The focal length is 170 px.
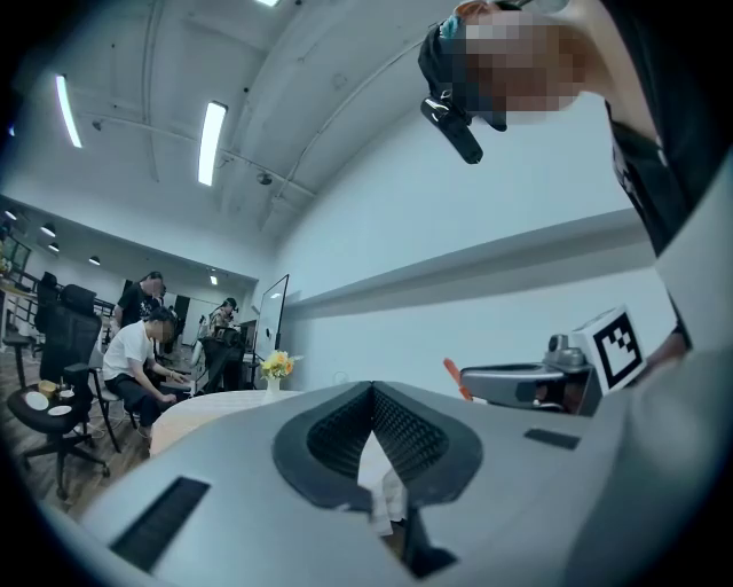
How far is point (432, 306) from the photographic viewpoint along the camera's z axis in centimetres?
83.8

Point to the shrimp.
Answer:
(455, 377)

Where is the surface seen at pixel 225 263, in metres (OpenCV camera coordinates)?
(-2.606, -0.580, 2.606)

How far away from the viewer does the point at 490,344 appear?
1.989 ft

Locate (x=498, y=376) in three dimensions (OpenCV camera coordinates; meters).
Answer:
(0.129, 0.081, 0.137)

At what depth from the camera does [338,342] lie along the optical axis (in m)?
1.308

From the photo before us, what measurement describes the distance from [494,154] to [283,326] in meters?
2.715

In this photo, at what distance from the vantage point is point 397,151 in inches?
42.79

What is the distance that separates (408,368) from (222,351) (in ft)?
5.342

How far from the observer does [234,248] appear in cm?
272.8

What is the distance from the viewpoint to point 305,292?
1.568 m

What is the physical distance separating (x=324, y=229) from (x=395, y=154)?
3.033ft

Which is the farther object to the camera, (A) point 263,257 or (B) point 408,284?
(A) point 263,257

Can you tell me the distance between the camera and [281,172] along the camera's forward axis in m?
1.996

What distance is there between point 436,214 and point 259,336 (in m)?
2.380

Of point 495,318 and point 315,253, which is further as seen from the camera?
point 315,253

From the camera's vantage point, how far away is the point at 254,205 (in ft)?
8.364

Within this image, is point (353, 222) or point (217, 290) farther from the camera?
point (217, 290)
